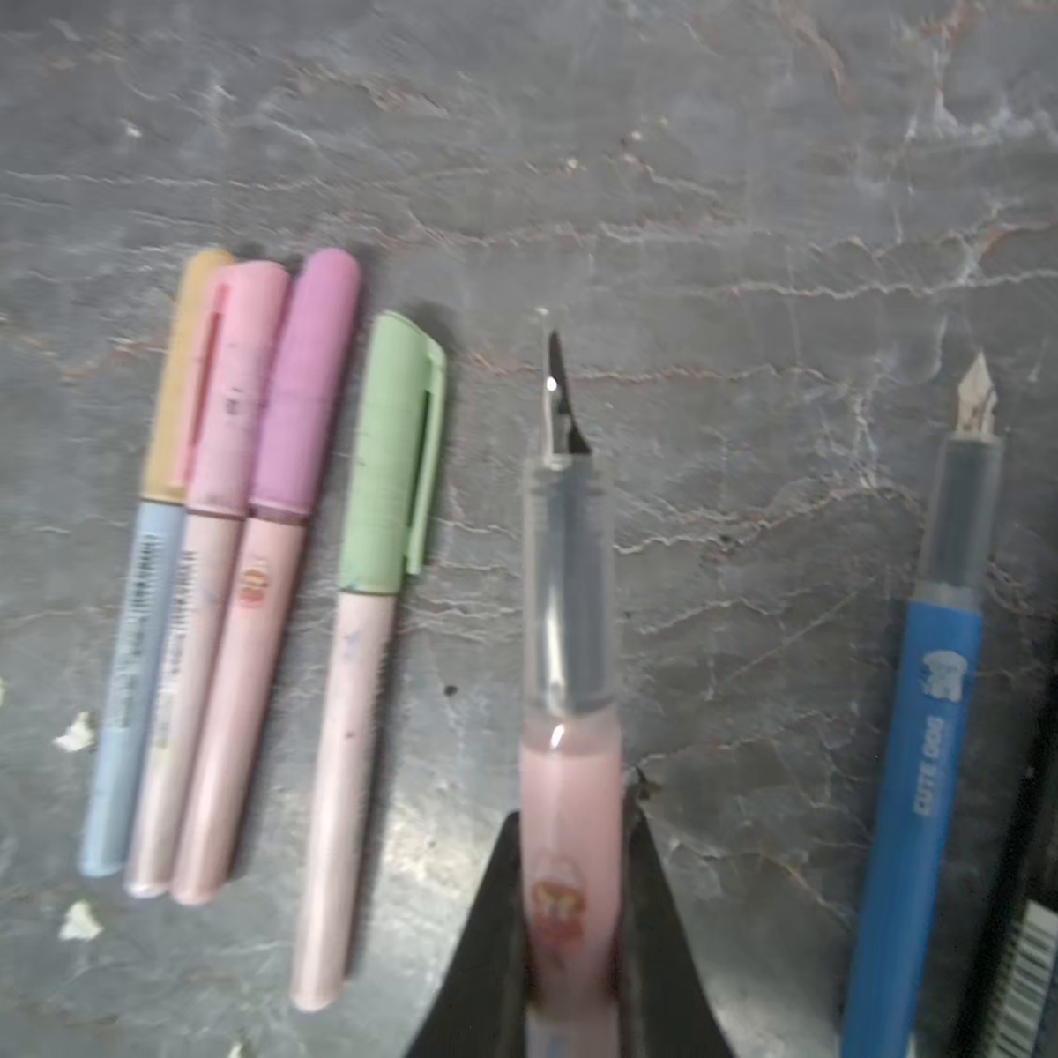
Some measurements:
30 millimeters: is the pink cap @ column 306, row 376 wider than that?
no
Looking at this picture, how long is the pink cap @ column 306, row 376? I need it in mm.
about 59 millimeters
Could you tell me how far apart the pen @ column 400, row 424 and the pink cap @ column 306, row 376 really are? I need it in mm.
about 26 millimeters
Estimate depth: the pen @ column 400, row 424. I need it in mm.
about 133 millimeters
